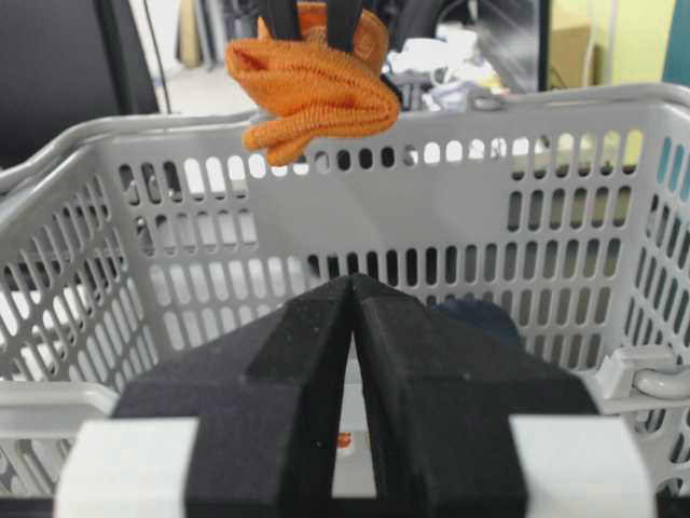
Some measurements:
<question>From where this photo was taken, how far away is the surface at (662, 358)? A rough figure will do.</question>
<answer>8 in.</answer>
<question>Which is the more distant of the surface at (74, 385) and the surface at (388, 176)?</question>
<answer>The surface at (388, 176).</answer>
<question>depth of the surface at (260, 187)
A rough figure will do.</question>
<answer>19 in.</answer>
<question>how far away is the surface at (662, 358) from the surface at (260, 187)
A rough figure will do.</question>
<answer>12 in.</answer>
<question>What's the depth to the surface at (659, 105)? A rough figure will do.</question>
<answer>18 in.</answer>
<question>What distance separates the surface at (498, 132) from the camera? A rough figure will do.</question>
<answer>18 in.</answer>
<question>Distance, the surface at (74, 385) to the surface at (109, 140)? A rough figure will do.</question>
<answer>10 in.</answer>
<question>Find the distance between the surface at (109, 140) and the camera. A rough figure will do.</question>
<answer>17 in.</answer>
